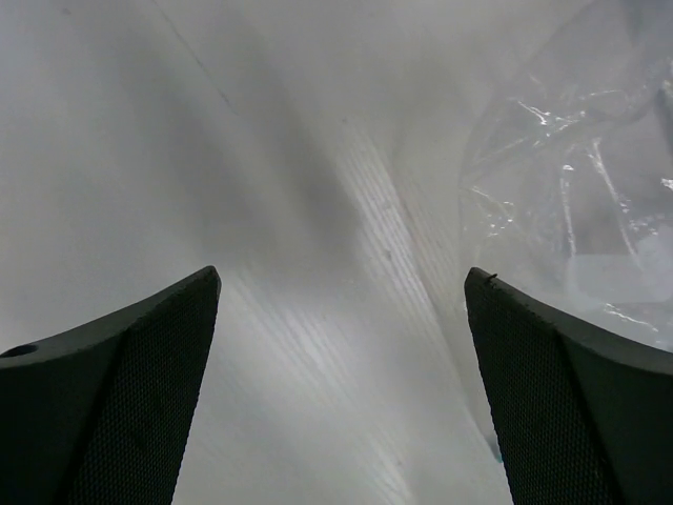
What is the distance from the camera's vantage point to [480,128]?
267 millimetres

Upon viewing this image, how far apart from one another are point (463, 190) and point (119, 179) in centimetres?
21.9

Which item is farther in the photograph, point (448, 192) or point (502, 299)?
point (448, 192)

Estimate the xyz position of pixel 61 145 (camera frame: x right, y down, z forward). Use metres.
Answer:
(-0.158, -0.055, 0.235)

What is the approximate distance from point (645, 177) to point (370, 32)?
0.731 ft

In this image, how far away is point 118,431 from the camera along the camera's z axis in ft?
0.28

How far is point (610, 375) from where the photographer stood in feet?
0.21

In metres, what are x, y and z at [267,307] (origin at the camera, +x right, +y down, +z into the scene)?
(-0.041, 0.044, 0.262)

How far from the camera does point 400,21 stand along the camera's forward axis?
0.829 feet

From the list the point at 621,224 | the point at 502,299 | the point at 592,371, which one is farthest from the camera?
the point at 621,224

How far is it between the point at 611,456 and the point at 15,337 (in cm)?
30.2

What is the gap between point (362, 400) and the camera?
278 millimetres

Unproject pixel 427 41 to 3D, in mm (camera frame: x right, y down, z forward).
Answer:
(63, -128, 256)

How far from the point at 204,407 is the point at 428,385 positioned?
0.16 metres

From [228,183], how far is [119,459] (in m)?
0.19

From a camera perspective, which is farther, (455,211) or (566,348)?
(455,211)

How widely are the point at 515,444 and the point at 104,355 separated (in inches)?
3.94

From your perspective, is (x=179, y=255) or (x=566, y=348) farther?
(x=179, y=255)

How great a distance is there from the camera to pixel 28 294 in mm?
242

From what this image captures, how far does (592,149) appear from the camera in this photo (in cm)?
27.6

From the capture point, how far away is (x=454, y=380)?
286 mm

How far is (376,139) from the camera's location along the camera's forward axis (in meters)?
0.26

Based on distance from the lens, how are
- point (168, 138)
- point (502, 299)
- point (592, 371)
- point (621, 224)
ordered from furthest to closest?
point (621, 224) → point (168, 138) → point (502, 299) → point (592, 371)
